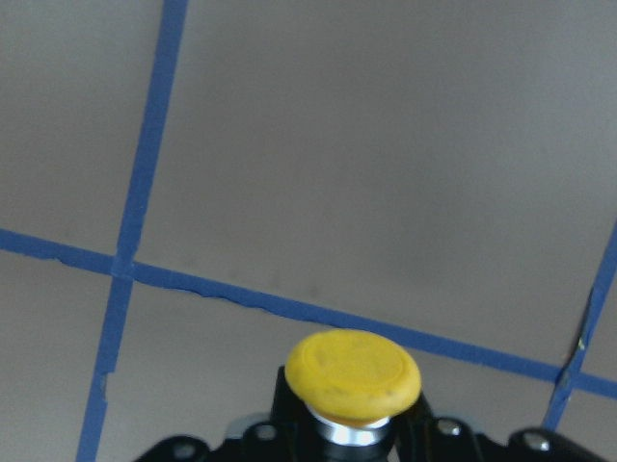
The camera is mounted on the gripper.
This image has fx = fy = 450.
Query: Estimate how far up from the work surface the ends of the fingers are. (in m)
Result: 0.069
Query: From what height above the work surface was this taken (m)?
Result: 0.216
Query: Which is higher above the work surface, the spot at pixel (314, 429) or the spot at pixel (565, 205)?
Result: spot at pixel (314, 429)
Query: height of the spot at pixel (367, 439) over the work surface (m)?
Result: 0.108
